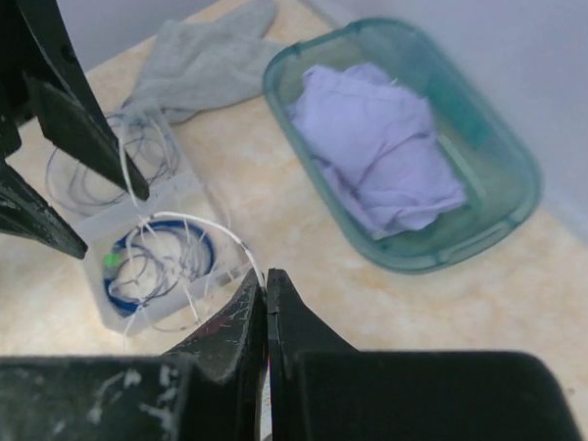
**Question:** Find out if the point at <374, 249> is farther than 40 centimeters from the camera
**Answer:** Yes

**Question:** What depth does the camera see the point at <97, 89> at? I need it in cm. Round it.
**Answer:** 68 centimeters

**Question:** is the point at <351, 324> further away than 20 centimeters from cam
**Answer:** Yes

**Question:** In this picture, how far from the camera is the point at <548, 76>? I need it in cm. Round it.
**Answer:** 50 centimeters

